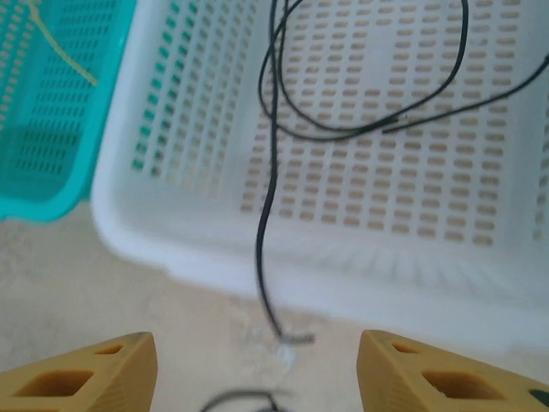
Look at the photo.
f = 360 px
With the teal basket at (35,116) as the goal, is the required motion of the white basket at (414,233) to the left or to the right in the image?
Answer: left
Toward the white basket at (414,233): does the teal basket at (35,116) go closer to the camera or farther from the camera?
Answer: closer
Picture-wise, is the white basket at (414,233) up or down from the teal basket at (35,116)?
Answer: down
